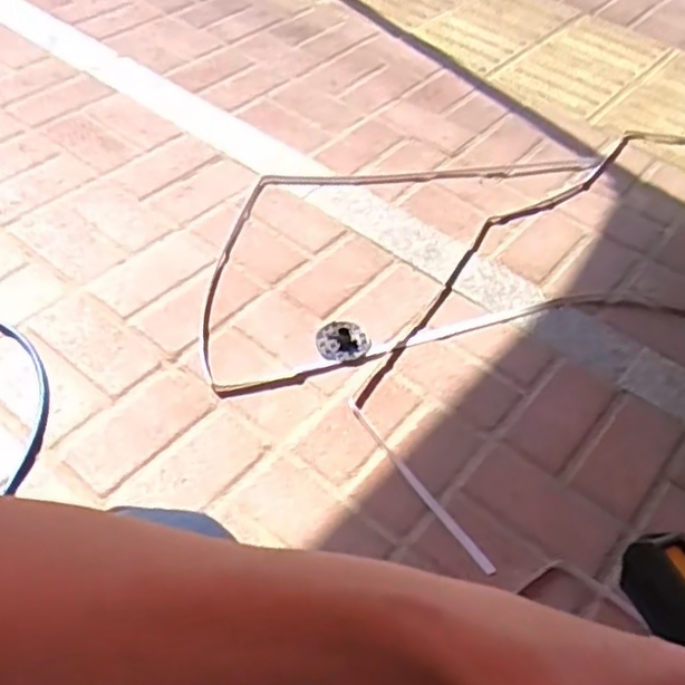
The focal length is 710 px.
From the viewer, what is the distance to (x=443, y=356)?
1.000 metres

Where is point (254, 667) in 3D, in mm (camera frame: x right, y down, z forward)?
(-30, 112, 246)

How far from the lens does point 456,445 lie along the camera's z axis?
3.020ft

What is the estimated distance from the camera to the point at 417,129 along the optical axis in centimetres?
130.7

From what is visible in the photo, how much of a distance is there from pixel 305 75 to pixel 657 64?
73.4 centimetres

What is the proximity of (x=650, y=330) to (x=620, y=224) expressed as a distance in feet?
0.723

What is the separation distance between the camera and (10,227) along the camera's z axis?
3.732ft

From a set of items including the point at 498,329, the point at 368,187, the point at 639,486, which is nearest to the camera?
the point at 639,486

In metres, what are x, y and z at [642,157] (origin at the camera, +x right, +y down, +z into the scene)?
(0.541, -0.334, 1.290)

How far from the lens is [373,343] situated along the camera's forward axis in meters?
1.012

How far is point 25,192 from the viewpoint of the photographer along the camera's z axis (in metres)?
1.187

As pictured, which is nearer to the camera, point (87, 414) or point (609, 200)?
point (87, 414)

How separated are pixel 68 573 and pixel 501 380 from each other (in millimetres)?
803

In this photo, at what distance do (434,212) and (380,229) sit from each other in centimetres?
10.1

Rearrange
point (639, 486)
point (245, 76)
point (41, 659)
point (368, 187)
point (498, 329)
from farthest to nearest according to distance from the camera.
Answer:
point (245, 76) > point (368, 187) > point (498, 329) > point (639, 486) > point (41, 659)

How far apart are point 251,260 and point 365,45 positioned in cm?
58.3

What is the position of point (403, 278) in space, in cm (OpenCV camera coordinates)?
(9.3, -9.8, 109.3)

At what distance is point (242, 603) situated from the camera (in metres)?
0.243

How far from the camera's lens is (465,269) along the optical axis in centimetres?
110.1

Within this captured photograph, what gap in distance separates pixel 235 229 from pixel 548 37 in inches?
33.54

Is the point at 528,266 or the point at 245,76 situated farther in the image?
the point at 245,76

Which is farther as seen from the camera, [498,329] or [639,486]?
[498,329]

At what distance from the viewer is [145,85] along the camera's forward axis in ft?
4.561
